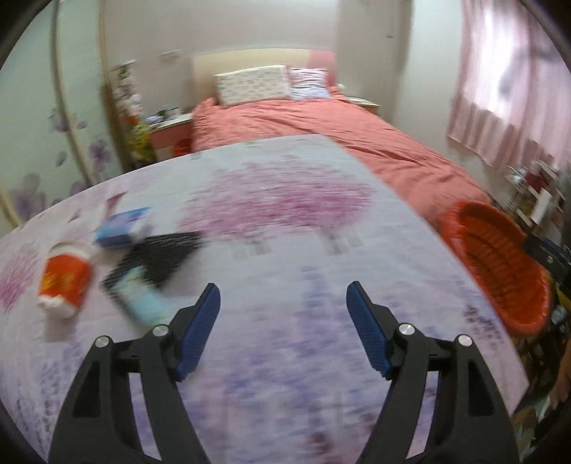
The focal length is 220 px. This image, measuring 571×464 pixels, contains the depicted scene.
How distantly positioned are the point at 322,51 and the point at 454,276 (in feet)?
8.202

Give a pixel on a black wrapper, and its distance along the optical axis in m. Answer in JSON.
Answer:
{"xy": [161, 255], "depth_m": 0.200}

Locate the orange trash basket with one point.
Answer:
(500, 264)

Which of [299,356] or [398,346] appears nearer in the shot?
[398,346]

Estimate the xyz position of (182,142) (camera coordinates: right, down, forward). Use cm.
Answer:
(-89.3, -79.6, 163.5)

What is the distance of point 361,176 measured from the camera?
1.039 ft

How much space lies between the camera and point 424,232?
232 mm

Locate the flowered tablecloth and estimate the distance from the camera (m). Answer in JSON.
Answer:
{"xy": [286, 214], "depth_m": 0.253}

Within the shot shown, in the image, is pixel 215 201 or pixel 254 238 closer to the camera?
pixel 254 238

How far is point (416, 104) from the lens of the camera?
6.995 feet

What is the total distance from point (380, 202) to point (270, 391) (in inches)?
9.94

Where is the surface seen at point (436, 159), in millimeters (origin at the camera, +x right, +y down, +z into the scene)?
(877, -432, 1001)

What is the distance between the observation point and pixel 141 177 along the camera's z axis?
0.329m

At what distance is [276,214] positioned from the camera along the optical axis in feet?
0.834

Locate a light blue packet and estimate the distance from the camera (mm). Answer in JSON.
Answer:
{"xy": [145, 296], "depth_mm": 153}

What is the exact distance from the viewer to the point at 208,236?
8.95 inches

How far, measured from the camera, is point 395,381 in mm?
47

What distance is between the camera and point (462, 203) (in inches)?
11.36

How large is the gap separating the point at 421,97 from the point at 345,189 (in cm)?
294.2

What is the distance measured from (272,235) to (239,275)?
0.192ft

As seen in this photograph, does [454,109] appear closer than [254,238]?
No
